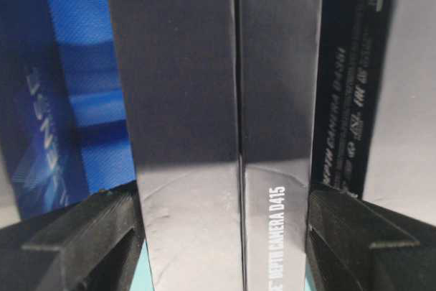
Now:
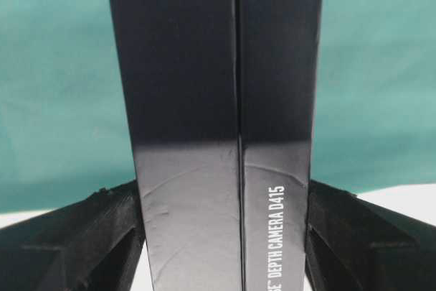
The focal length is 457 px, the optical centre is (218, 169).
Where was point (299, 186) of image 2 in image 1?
moved
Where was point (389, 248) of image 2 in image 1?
on the gripper
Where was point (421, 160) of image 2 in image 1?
out of view
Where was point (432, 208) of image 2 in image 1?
out of view
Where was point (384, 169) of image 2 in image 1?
out of view
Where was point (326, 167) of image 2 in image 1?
out of view
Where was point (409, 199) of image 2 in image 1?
out of view
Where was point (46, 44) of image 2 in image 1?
out of view
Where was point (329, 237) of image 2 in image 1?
on the gripper
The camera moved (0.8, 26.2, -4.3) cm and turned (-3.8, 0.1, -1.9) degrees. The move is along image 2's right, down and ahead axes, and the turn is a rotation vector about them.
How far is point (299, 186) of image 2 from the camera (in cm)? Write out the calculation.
Match in image 1: it moved, so can't triangulate
Depth ≈ 13.4 cm
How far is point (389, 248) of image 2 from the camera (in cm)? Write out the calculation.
Match in image 1: it moves with the camera, so can't triangulate
Depth ≈ 9.2 cm
